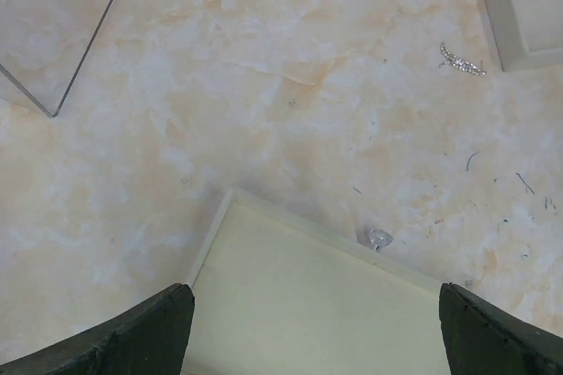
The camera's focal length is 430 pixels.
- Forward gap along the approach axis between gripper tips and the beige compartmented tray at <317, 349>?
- 62 millimetres.
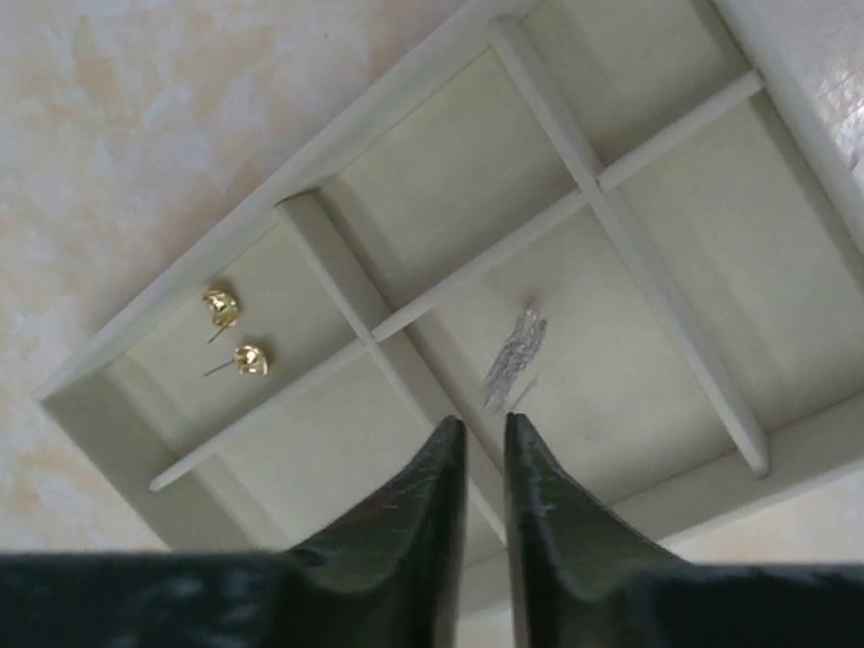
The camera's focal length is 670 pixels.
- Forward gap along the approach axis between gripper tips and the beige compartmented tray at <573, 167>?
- 44 millimetres.
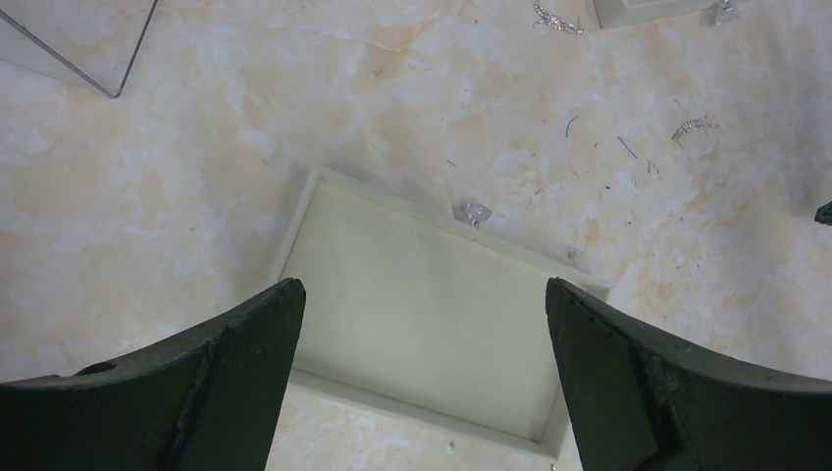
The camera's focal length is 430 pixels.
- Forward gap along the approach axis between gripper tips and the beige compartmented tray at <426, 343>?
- 53 millimetres.
